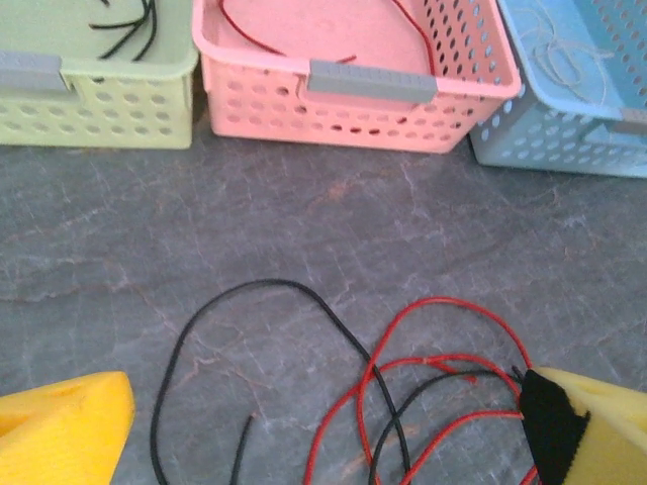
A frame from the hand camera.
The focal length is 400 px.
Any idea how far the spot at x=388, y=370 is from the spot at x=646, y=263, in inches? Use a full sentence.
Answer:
The spot at x=646, y=263 lies at a distance from the spot at x=388, y=370 of about 10 inches.
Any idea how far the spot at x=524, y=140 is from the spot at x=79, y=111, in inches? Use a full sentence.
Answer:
The spot at x=79, y=111 lies at a distance from the spot at x=524, y=140 of about 12 inches.
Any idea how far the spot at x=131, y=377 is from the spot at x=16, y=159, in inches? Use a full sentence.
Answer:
The spot at x=16, y=159 lies at a distance from the spot at x=131, y=377 of about 6 inches.
